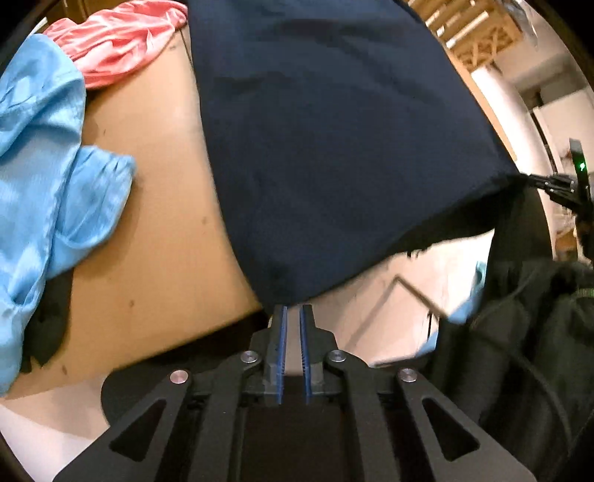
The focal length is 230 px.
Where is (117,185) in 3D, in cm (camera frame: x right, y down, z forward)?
(-16.8, -6.2, 16.2)

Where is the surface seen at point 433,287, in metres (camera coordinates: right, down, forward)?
(0.765, 0.202, 1.079)

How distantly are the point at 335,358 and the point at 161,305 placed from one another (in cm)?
19.9

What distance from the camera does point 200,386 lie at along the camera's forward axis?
0.212 ft

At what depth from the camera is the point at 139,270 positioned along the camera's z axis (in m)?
0.203

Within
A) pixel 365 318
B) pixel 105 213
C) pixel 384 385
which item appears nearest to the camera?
pixel 384 385

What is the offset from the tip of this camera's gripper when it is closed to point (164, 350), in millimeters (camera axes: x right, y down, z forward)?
(-140, 74, 71)

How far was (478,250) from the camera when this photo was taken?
3.861ft

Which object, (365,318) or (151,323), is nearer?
(151,323)

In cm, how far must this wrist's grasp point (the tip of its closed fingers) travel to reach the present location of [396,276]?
103.0

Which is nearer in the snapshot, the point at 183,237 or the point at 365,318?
the point at 183,237

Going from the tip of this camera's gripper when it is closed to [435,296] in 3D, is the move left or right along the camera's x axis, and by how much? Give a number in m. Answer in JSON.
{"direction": "right", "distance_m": 0.790}

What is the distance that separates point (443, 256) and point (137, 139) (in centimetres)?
138.5

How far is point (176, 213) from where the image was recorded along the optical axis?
0.216m

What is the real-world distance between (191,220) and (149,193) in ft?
0.207

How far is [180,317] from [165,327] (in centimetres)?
2.2

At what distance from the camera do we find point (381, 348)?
1014 millimetres

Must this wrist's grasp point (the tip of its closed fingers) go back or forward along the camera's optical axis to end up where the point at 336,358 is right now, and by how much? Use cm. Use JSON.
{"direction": "back", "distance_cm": 5.2}

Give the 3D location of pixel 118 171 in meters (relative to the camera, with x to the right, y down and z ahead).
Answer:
(-0.167, -0.076, 0.159)

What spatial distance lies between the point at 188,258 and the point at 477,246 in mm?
1661

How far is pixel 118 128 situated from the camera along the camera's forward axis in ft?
0.644

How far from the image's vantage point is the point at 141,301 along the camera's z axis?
0.199 m

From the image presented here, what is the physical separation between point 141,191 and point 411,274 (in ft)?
3.785

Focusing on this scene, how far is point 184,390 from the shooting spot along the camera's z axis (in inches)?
2.29

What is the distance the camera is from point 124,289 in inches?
7.71

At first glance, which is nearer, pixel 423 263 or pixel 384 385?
pixel 384 385

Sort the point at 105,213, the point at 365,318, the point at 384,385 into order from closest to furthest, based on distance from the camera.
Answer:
1. the point at 384,385
2. the point at 105,213
3. the point at 365,318
